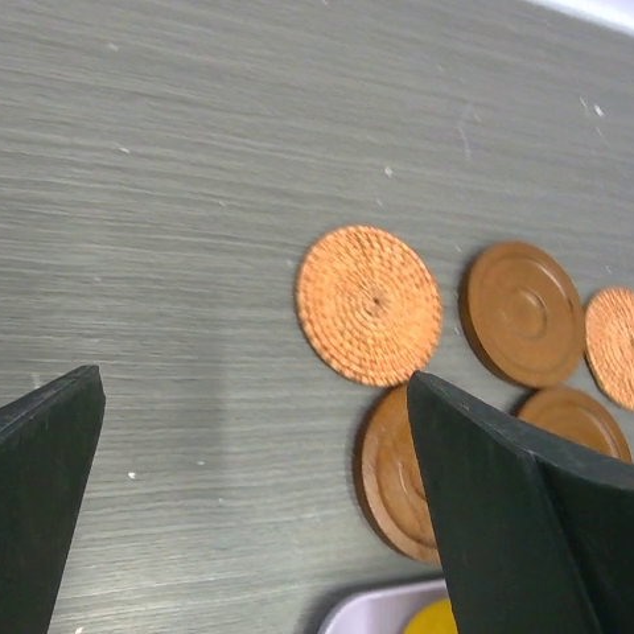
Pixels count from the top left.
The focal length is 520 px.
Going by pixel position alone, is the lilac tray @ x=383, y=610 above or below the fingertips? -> Below.
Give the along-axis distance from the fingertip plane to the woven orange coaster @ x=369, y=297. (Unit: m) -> 0.141m.
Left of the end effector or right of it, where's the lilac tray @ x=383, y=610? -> Right.
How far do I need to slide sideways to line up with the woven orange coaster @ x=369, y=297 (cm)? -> Right by 7.1cm.
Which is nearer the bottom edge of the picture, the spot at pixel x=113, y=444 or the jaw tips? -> The spot at pixel x=113, y=444.
